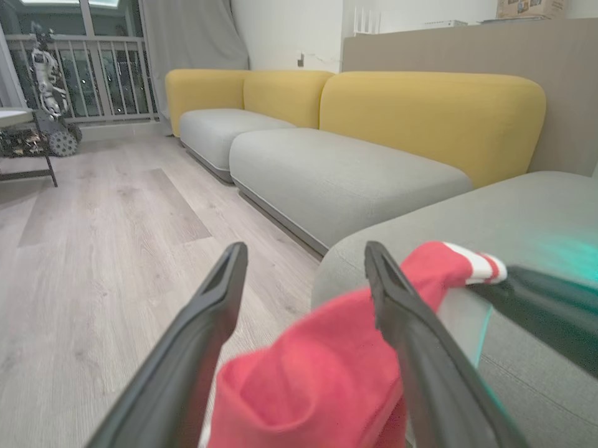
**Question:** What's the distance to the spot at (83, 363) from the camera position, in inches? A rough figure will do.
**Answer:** 31 in, roughly.

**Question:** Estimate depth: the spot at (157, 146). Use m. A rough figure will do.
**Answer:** About 2.98 m from the camera.

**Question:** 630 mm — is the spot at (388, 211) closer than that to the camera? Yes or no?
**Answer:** No.

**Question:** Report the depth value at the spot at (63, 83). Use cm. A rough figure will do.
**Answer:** 271 cm or so.

